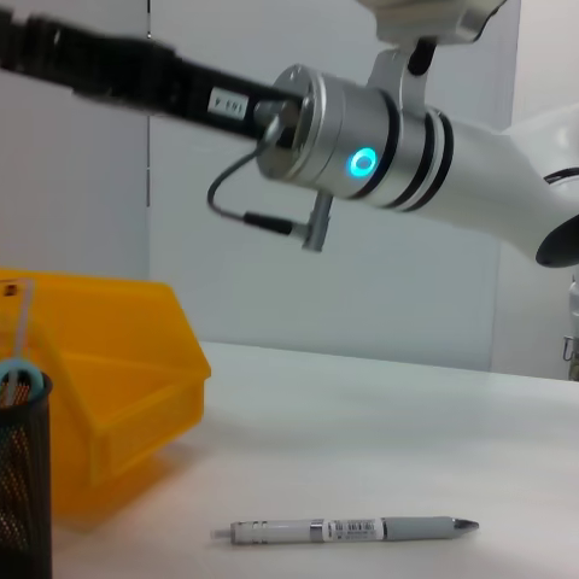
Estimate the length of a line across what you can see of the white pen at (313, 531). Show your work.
Physical size ≈ 14.9 cm
Edges: (212, 534), (478, 527)
Size in pixels = √((478 - 212)² + (534 - 527)²) = 266 px
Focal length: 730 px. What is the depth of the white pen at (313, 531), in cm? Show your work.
Depth = focal length · physical size / size in pixels = 730 · 14.9 / 266 = 40.9 cm
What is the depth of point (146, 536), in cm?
40.6
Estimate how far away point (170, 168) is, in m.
0.862
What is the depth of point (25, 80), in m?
0.652
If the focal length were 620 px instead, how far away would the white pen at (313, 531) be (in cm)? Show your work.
Depth = focal length · physical size / size in pixels = 620 · 14.9 / 266 = 34.7 cm
